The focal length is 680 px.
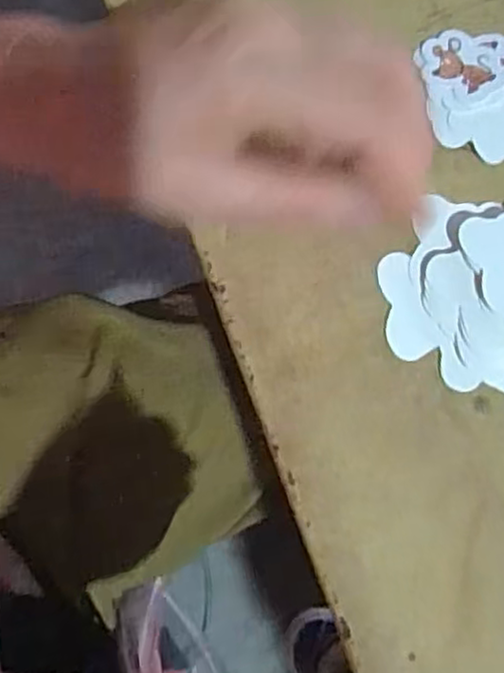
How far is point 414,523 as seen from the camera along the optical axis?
0.856 feet

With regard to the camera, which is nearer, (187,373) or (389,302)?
(389,302)

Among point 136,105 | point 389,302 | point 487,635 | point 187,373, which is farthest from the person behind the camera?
point 187,373

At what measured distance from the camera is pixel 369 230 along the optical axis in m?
0.28

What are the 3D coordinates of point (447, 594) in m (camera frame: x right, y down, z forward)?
(0.069, 0.087, 0.256)

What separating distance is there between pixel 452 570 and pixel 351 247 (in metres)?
0.12

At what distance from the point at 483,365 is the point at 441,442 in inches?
1.34

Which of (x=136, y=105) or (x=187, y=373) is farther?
(x=187, y=373)

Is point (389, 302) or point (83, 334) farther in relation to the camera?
point (83, 334)

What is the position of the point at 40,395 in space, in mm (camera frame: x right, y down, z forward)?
(-114, 29, 389)

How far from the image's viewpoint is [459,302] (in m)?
0.27

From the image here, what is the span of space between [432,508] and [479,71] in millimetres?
189

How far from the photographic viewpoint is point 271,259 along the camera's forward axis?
0.28m

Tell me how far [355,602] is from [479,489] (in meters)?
0.06

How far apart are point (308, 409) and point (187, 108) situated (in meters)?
0.13

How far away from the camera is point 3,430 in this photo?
1.258 ft

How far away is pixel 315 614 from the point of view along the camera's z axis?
32.07 inches

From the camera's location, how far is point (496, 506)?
261 mm

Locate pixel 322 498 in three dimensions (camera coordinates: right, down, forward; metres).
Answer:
(0.027, 0.057, 0.265)

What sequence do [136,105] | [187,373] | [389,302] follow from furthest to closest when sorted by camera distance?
[187,373] → [389,302] → [136,105]

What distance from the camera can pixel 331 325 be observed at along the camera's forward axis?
10.97 inches

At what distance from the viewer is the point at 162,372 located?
0.39m

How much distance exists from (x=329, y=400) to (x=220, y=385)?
0.12 meters
